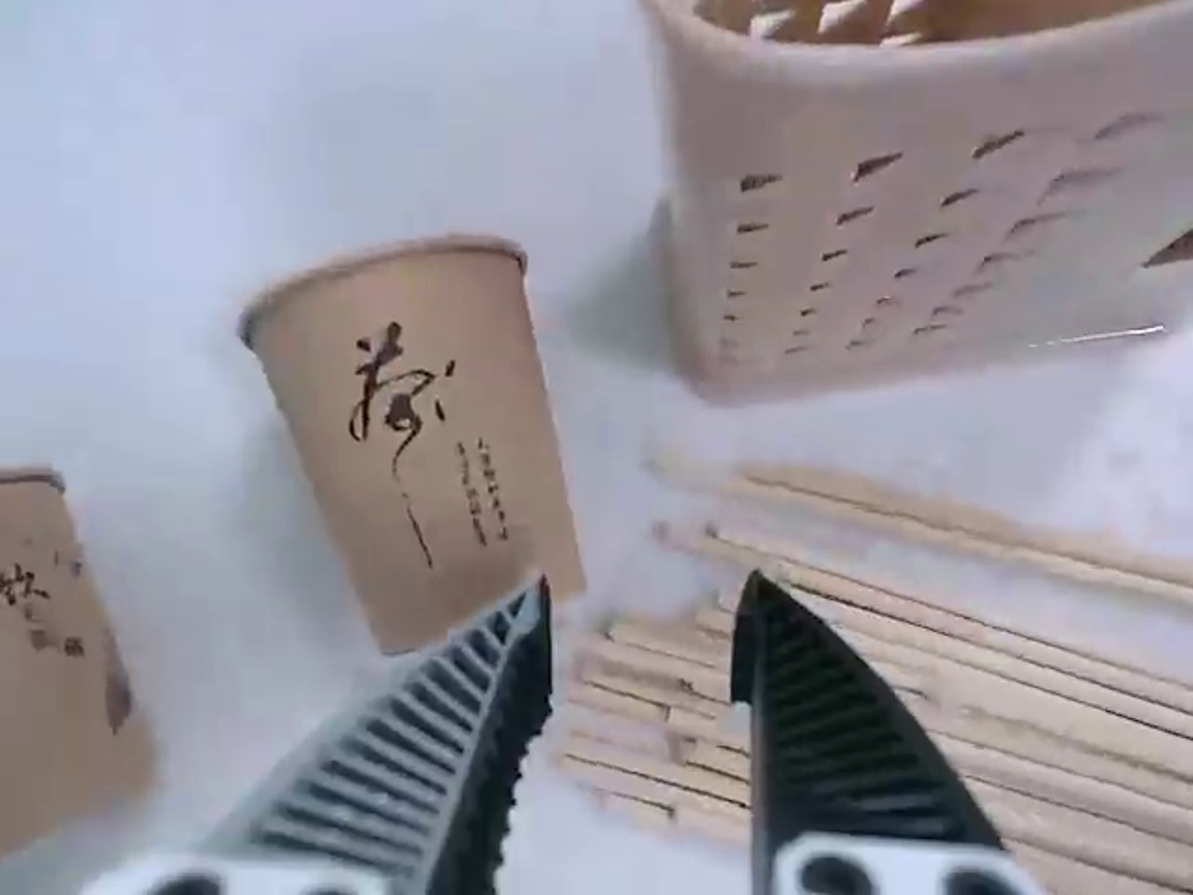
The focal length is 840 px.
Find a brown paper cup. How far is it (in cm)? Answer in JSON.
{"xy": [399, 358], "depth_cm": 17.8}
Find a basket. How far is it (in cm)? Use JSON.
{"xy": [934, 185], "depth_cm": 12.3}
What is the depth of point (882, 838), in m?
0.080
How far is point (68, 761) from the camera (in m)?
0.203
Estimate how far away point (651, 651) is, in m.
0.232
